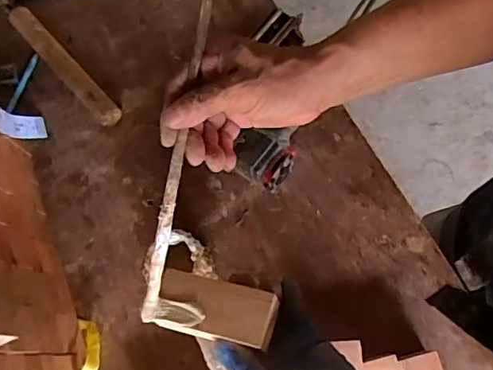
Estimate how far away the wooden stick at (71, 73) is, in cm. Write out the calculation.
Opposite edges: (12, 8), (116, 123)
True size ~ 21.4 cm
Apparent size = sqrt((116 - 12)**2 + (123 - 8)**2) = 155 px
Focal length ~ 510 px
Depth = focal length * true size / apparent size = 510 * 21.4 / 155 = 70.4 cm
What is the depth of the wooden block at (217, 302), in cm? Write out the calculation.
Opposite edges: (160, 294), (275, 321)
True size ~ 9.8 cm
Apparent size = sqrt((275 - 160)**2 + (321 - 294)**2) = 118 px
Depth = focal length * true size / apparent size = 510 * 9.8 / 118 = 42.4 cm
